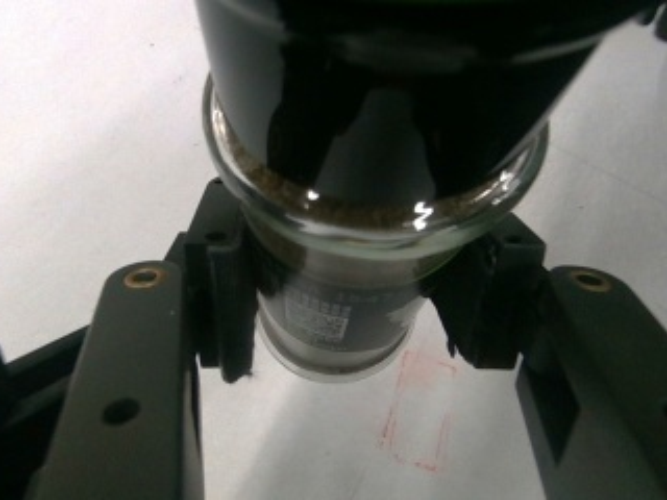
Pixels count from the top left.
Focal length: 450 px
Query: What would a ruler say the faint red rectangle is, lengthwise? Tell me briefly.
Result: The longest side of the faint red rectangle is approximately 0.045 m.
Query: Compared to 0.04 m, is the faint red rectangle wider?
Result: no
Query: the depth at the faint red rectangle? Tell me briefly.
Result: In camera coordinates, the faint red rectangle has a depth of 0.184 m.
